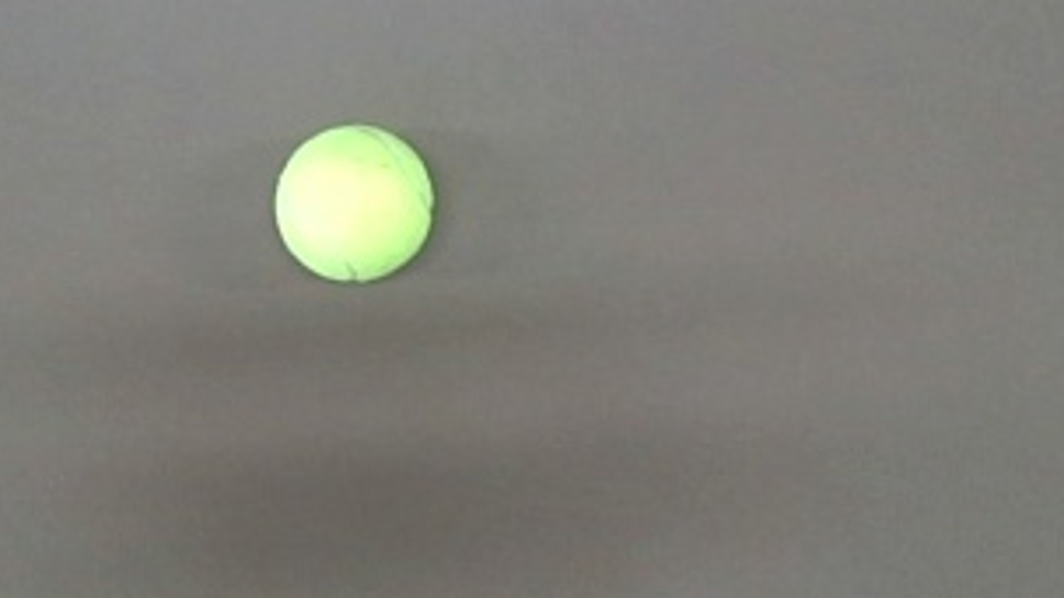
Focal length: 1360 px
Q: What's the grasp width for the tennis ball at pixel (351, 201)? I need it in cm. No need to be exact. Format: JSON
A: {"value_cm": 7}
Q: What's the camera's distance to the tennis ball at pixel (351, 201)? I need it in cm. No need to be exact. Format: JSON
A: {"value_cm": 56}
